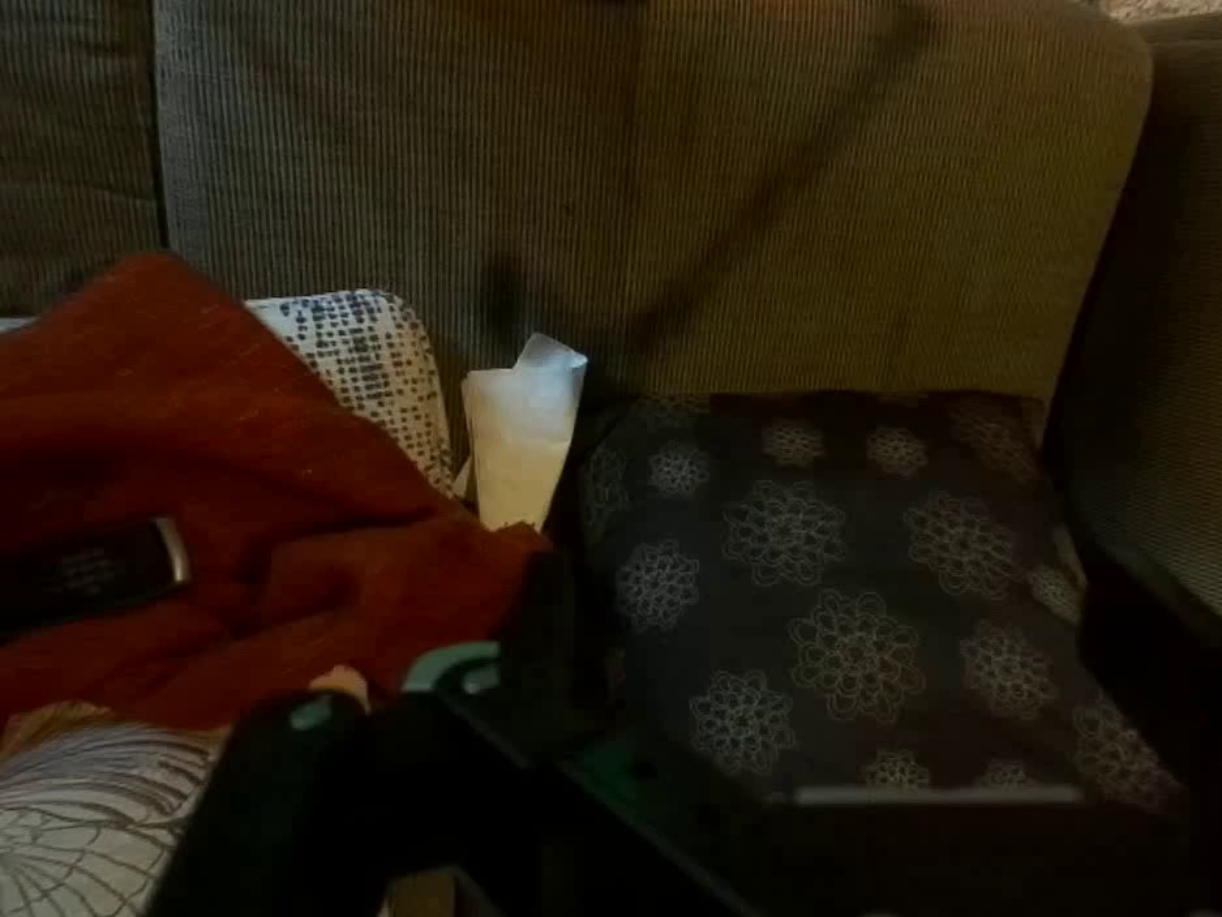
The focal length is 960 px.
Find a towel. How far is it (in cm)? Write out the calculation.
Pixel: (128, 412)
Edge pixels: (75, 295), (188, 728)
Apparent size = √((188 - 75)² + (728 - 295)²) = 448 px
Physical size ≈ 29.6 cm
Depth = focal length × physical size / apparent size = 960 × 29.6 / 448 = 63.4 cm
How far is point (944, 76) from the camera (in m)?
0.801
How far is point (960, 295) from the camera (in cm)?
89.3
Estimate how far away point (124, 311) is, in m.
0.633
